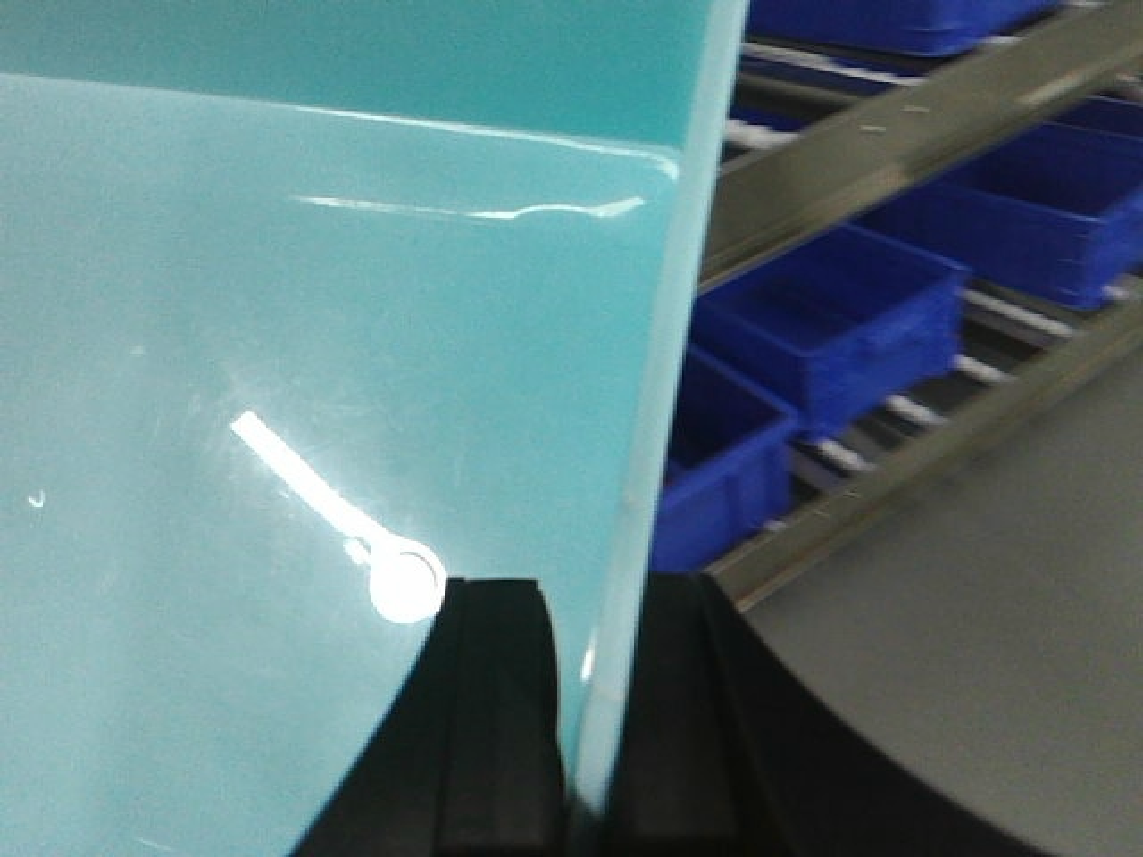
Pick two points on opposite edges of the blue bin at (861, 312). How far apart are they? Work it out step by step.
Real size ≈ 28.9 cm
Edge pixels: (749, 376), (949, 263)
Apparent size = √((949 − 749)² + (376 − 263)²) = 230 px
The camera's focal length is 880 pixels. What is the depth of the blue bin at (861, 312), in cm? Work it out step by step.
Depth = focal length × real size ÷ apparent size = 880 × 28.9 ÷ 230 = 110.6 cm
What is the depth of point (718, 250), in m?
0.70
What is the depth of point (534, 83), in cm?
21.2
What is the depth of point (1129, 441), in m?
1.47
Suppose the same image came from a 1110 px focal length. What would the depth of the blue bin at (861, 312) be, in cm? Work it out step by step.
Depth = focal length × real size ÷ apparent size = 1110 × 28.9 ÷ 230 = 139.5 cm
